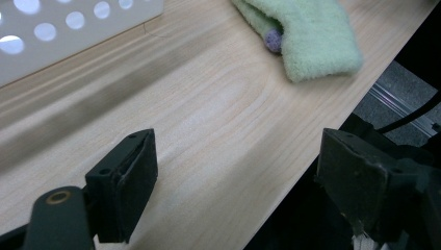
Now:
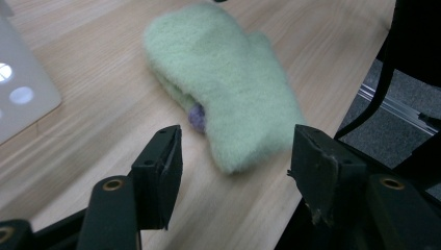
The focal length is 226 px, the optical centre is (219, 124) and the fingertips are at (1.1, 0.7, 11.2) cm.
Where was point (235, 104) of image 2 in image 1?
[309, 28]
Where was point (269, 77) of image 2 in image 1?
[335, 15]
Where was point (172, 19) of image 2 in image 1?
out of view
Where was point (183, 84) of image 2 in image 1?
[269, 7]
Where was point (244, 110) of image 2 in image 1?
[315, 35]
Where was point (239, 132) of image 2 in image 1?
[311, 48]
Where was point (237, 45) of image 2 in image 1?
out of view
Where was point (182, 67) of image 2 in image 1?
out of view
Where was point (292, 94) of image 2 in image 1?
[352, 32]
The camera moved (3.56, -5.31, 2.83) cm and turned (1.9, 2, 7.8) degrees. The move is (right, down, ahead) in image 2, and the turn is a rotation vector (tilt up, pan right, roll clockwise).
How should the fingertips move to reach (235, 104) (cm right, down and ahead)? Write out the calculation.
In image 1: (309, 28)
Lens distortion: small
Without the rotation = (309, 28) rotated by (-1.9, -2, -7.8) degrees = (286, 27)
Shift in y = 27 - 104 = -77 px
Pixels from centre = 27 - 124 = -97 px
Depth = (focal length * move down - pixels from centre * move ahead) / shift = (226 * (-5.31) - (-97) * 2.83) / (-77) = (-1200.06 - (-274.51)) / (-77) = -925.55 / (-77) = 12.0 cm
Right of the camera = (x - centre x) * depth / focal length = (235 - 219) * 12.0 / 226 = 0.8 cm
Down from the camera = (y - centre y) * depth / focal length = (104 - 124) * 12.0 / 226 = -1.1 cm
Offset = (right, down, depth) - fingertips = (0.8, -1.1, 12.0) - (1.1, 0.7, 11.2) = (-0.3, -1.8, 0.8) cm
Between the fingers? maybe
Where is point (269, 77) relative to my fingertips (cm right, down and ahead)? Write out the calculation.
In image 1: (335, 15)
Lens distortion: small
Without the rotation = (335, 15) rotated by (-1.9, -2, -7.8) degrees = (309, 12)
Shift in y = 12 - 77 = -65 px
Pixels from centre = 12 - 124 = -112 px
Depth = (focal length * move down - pixels from centre * move ahead) / shift = (226 * (-5.31) - (-112) * 2.83) / (-65) = (-1200.06 - (-316.96)) / (-65) = -883.1 / (-65) = 13.6 cm
Right of the camera = (x - centre x) * depth / focal length = (269 - 219) * 13.6 / 226 = 3.0 cm
Down from the camera = (y - centre y) * depth / focal length = (77 - 124) * 13.6 / 226 = -2.8 cm
Offset = (right, down, depth) - fingertips = (3.0, -2.8, 13.6) - (1.1, 0.7, 11.2) = (1.9, -3.5, 2.4) cm
Between the fingers? no
